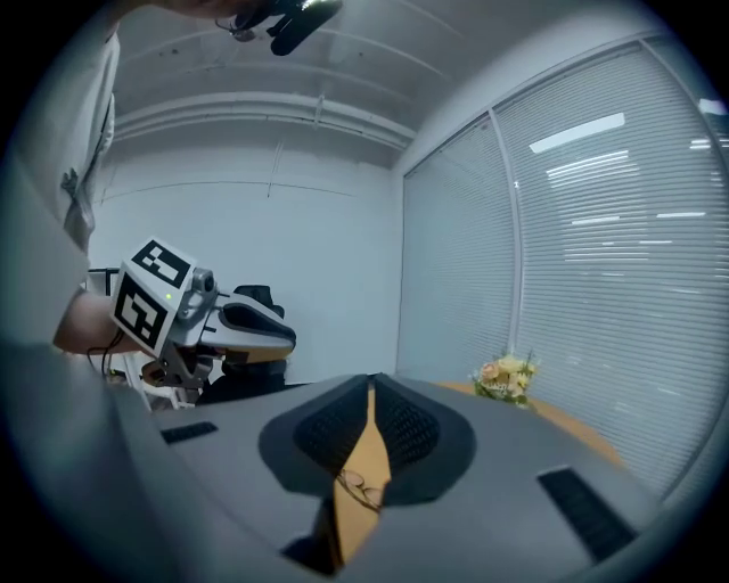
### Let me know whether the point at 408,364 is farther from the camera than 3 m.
No.

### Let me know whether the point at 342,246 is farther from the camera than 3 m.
No.

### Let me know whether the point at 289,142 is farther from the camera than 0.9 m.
Yes.

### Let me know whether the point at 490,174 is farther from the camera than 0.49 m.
Yes.

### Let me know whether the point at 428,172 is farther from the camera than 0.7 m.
Yes.

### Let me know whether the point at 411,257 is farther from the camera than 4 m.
No.

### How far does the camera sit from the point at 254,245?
Seen from the camera, the point at 254,245 lies at a depth of 1.40 m.

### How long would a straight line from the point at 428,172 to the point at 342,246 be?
Measured point to point, the point at 428,172 and the point at 342,246 are 1.07 m apart.

